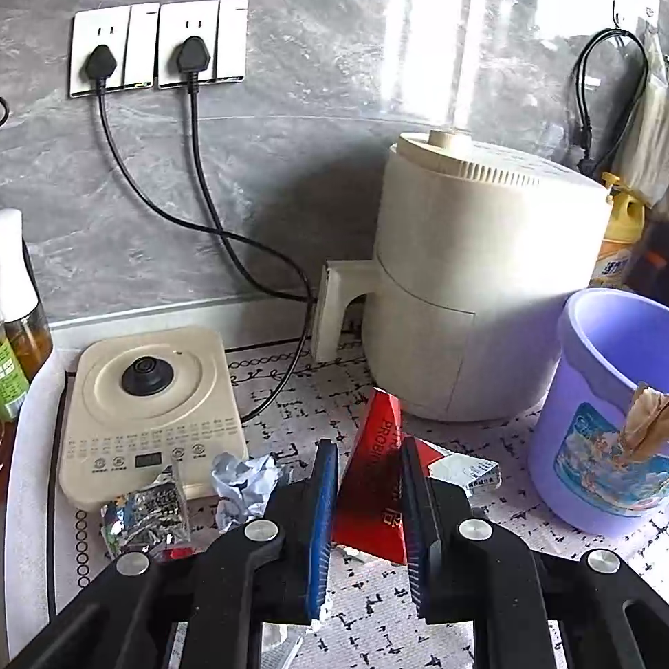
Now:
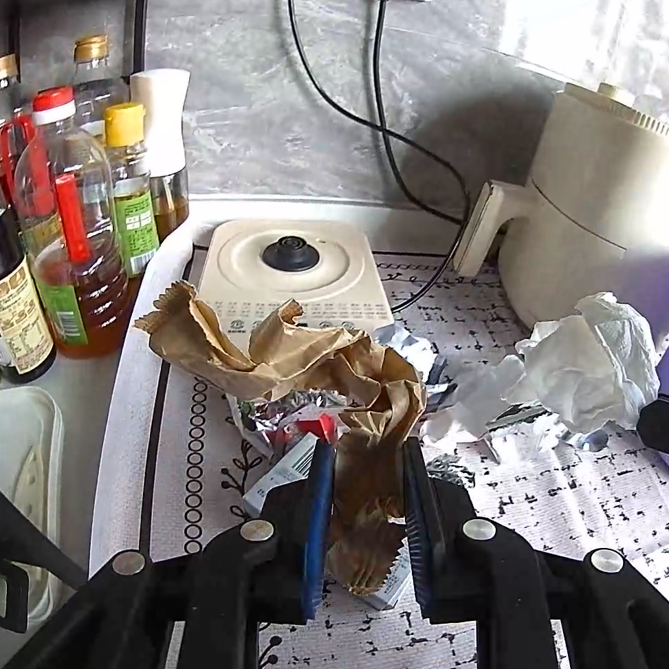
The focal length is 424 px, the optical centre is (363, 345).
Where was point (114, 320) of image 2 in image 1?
[2, 467]
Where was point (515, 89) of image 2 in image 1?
[351, 151]
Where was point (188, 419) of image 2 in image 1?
[75, 557]
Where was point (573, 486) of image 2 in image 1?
hidden
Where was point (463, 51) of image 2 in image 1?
[287, 125]
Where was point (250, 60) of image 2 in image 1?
[79, 182]
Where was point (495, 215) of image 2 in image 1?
[337, 300]
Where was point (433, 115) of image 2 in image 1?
[269, 197]
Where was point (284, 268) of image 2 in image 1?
[141, 392]
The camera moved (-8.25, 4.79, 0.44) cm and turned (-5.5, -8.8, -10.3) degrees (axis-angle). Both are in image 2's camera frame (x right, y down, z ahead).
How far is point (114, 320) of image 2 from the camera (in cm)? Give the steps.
Same point in image 1: (2, 467)
Lens distortion: too large to triangulate
Estimated depth ≈ 30.6 cm
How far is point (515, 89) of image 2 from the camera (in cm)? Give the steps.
Same point in image 1: (351, 151)
Lens distortion: too large to triangulate
Estimated depth ≈ 40.7 cm
